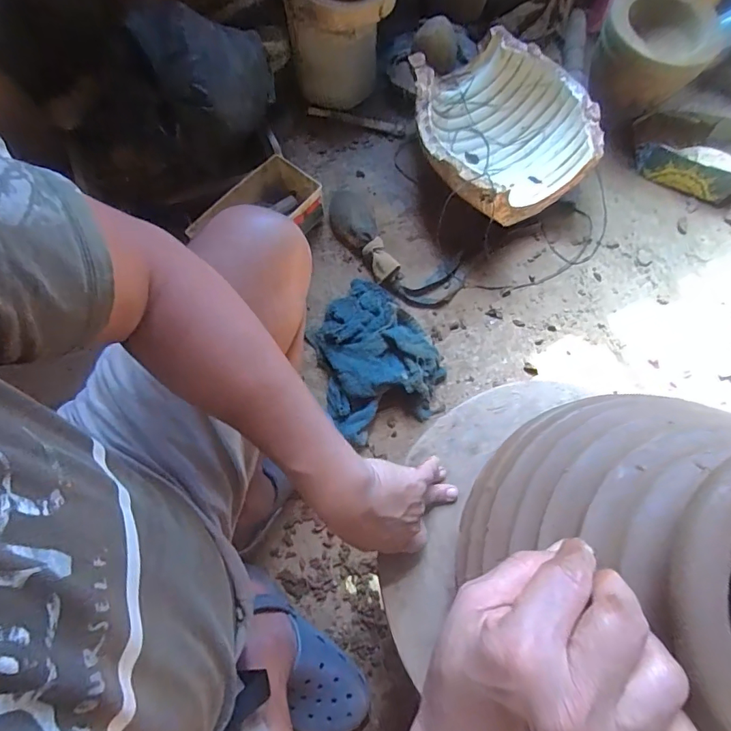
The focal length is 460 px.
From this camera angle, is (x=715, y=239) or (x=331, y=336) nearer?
(x=331, y=336)

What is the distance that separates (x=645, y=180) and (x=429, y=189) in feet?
1.529

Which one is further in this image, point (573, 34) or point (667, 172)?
point (573, 34)

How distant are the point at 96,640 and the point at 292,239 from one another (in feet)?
1.177

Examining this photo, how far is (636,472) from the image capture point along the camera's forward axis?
271 millimetres

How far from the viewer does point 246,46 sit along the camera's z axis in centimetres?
80.7

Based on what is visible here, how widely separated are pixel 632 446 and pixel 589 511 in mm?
53

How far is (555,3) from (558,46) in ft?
0.304

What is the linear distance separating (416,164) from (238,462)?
0.740m

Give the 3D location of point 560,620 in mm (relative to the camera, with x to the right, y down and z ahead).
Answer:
(87, 114, 204)

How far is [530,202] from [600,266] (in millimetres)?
193

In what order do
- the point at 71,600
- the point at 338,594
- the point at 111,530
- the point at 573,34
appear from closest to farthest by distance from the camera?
1. the point at 71,600
2. the point at 111,530
3. the point at 338,594
4. the point at 573,34

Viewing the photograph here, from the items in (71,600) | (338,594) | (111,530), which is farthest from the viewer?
(338,594)

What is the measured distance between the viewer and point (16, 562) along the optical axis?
0.188 m

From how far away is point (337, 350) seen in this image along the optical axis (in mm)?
790

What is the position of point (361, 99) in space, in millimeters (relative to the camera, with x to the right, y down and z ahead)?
(-8, -563, 972)

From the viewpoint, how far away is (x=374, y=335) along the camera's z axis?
798mm

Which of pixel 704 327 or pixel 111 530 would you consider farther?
pixel 704 327

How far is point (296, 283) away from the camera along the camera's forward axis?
1.522ft

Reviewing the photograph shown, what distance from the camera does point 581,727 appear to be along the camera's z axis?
18.3cm

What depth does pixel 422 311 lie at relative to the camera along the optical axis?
0.874 meters

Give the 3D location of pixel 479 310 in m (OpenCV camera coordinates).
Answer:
(0.218, -0.105, 0.876)

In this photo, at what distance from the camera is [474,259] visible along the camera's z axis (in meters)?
0.899
